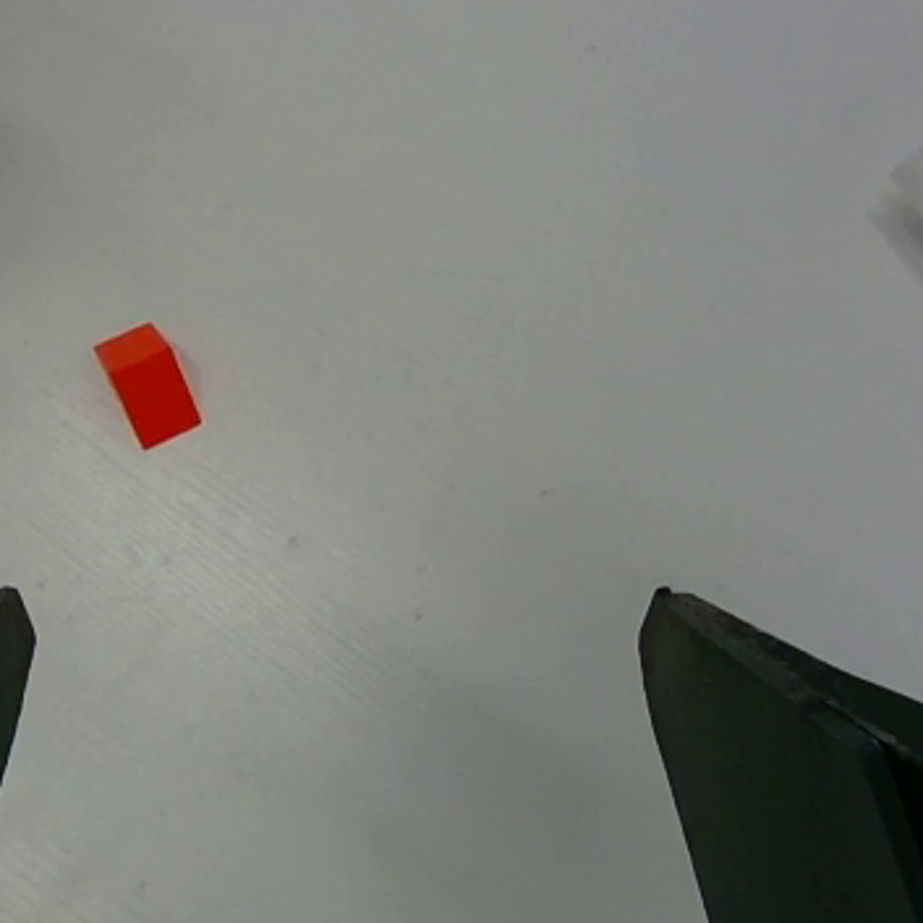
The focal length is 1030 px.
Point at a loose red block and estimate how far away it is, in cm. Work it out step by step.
Location: (145, 385)
Edges: (124, 333), (177, 438)
Size in the image = √((177 - 124)² + (438 - 333)²) = 118 px
Real size ≈ 4.6 cm
Depth = focal length × real size / size in the image = 1030 × 4.6 / 118 = 40.2 cm
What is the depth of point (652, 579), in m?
0.389
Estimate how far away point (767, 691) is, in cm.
10.4
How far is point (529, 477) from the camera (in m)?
0.399
